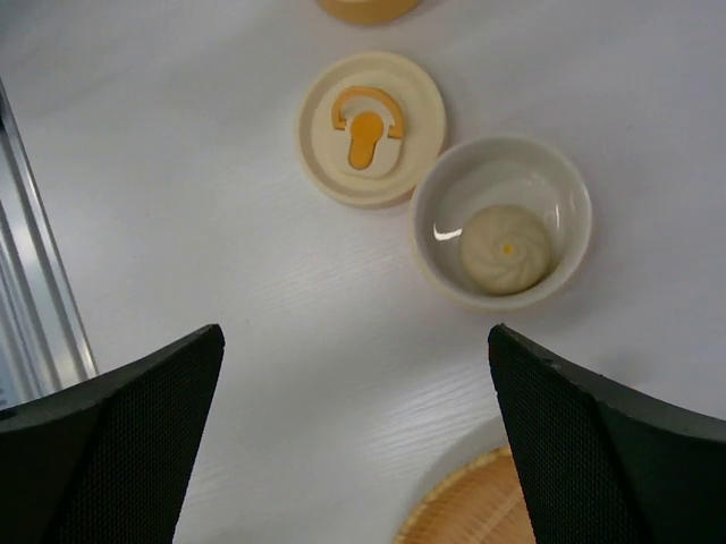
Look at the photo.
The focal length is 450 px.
[request] How far back is the spot at pixel (244,396) relative to the spot at pixel (577,474), as seen by the camera, in m? Return JSON.
[reply] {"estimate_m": 0.281}
[request] which one is more distant the spot at pixel (180,479) or the spot at pixel (445,289)
Return JSON.
[reply] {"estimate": "spot at pixel (445,289)"}
[request] Tell me if the spot at pixel (245,169) is nearer to the camera than 0.5 m. Return JSON.
[reply] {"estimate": true}
[request] Between the spot at pixel (244,396) and the spot at pixel (180,479), how far is it, in m? Return JSON.
[reply] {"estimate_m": 0.263}
[request] Need depth of the spot at pixel (115,372) from the camera. [m] Return JSON.
[reply] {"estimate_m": 0.102}
